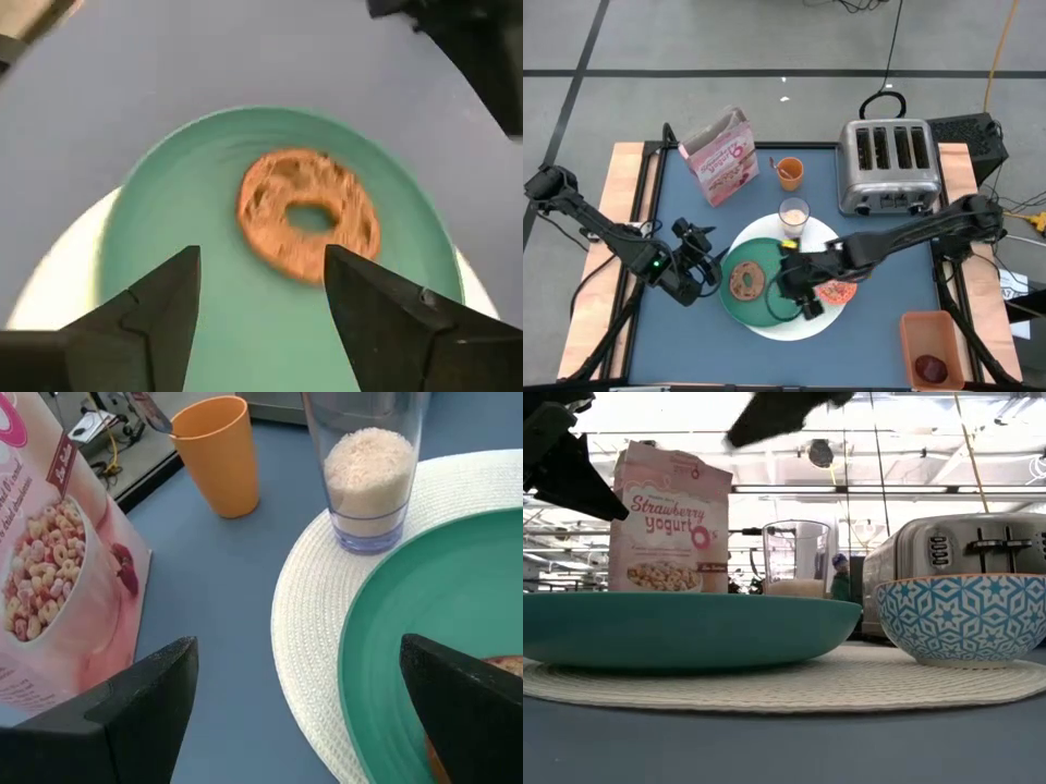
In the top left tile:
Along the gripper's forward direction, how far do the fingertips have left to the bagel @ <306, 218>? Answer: 14.9 cm
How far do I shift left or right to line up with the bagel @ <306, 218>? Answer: 5.1 cm right
